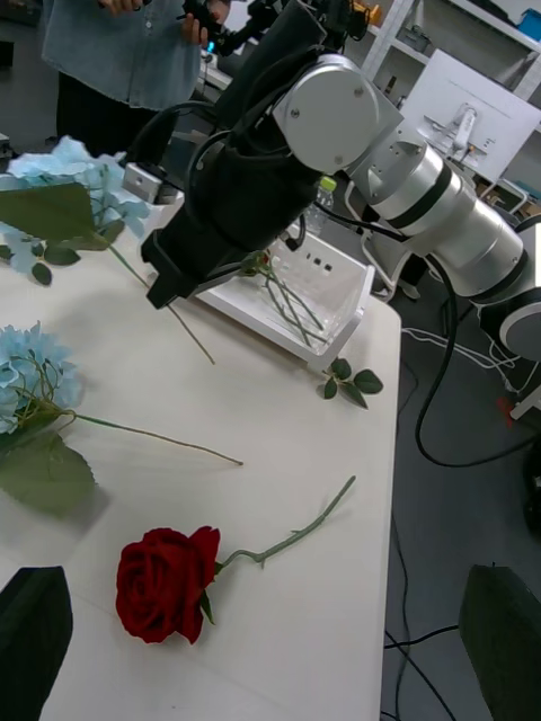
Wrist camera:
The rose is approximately 0.073 m in width.
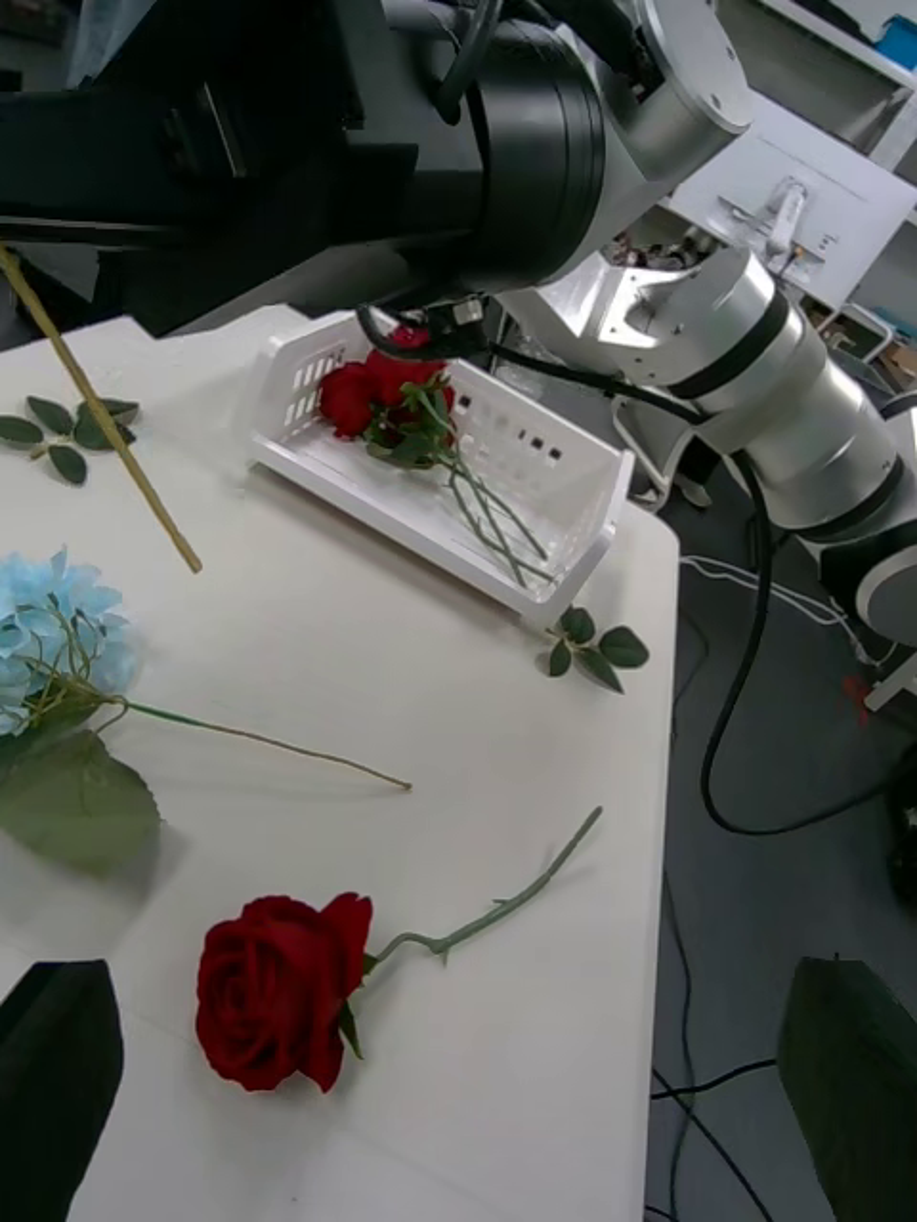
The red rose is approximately 0.071 m in width.
